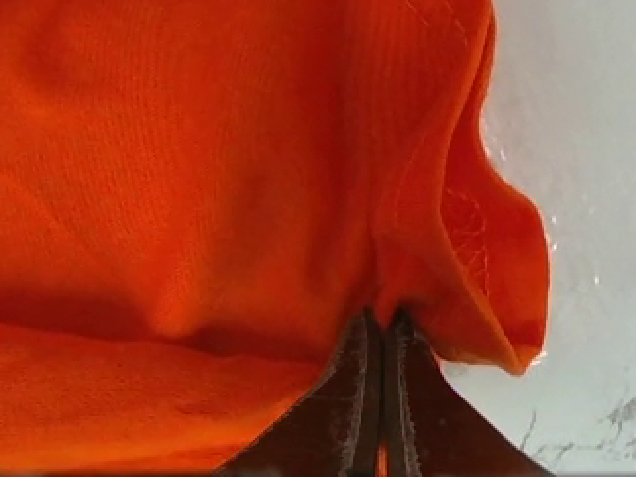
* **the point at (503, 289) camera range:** 5.9 inches
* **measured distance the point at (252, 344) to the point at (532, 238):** 2.3 inches
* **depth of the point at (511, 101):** 5.5 inches
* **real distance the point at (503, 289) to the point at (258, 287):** 1.9 inches
